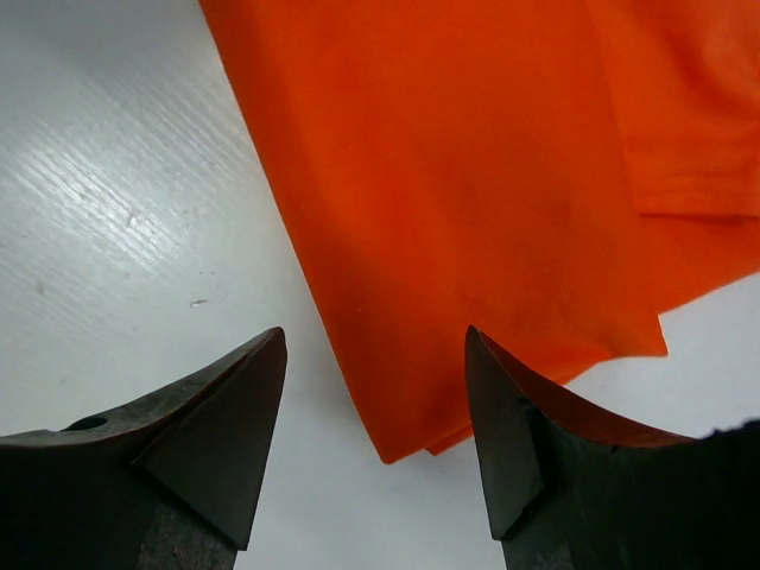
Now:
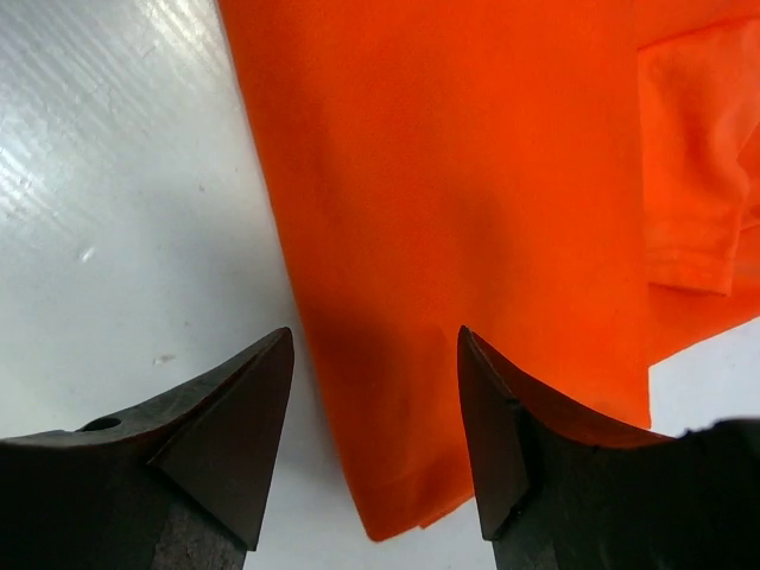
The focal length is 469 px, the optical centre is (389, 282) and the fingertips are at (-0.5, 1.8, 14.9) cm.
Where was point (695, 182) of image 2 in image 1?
[700, 104]
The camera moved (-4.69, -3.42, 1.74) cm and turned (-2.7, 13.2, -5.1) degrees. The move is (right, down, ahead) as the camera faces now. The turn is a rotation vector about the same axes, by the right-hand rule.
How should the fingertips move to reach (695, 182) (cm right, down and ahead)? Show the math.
Same point in image 1: (700, 104)
Lens distortion: small
Without the rotation = (700, 104) rotated by (2.7, -13.2, 5.1) degrees = (580, 122)
Disparity in x = 580 - 695 = -115 px
Pixels from centre = 580 - 389 = 191 px
Depth = (focal length * move right - pixels from centre * move ahead) / disparity = (469 * (-4.69) - 191 * 1.74) / (-115) = (-2199.61 - 332.34) / (-115) = -2531.95 / (-115) = 22.0 cm
Right of the camera: about 14.5 cm
Down from the camera: about -4.8 cm
Offset = (right, down, depth) - fingertips = (14.5, -4.8, 22.0) - (-0.5, 1.8, 14.9) = (15.0, -6.6, 7.1) cm
Between the fingers? no
